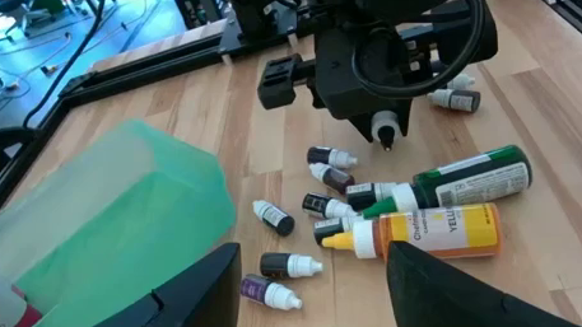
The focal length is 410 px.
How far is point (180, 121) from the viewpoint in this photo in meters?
0.559

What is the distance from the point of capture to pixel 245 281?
30.3 centimetres

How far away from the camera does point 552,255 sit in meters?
0.269

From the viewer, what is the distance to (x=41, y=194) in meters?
0.415

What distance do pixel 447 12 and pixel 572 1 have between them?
0.284 metres

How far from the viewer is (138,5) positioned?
395.4 cm

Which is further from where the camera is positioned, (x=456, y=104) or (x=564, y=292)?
(x=456, y=104)

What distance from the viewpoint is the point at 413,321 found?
8.8cm

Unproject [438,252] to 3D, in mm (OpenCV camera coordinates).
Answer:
(98, 59, 273)

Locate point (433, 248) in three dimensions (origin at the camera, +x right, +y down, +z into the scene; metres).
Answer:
(0.094, 0.057, 0.272)

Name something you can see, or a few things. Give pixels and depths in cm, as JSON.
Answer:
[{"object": "larger green bottle", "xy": [474, 177], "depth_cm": 29.6}, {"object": "orange label", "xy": [428, 233], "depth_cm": 27.2}]

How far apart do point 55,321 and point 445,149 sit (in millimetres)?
339

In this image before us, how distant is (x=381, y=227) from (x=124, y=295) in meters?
0.206

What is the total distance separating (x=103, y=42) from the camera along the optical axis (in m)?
3.533

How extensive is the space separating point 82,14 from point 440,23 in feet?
16.995

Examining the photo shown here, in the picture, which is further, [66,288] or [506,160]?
[66,288]

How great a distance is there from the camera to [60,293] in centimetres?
38.0

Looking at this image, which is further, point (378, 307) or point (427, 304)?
point (378, 307)
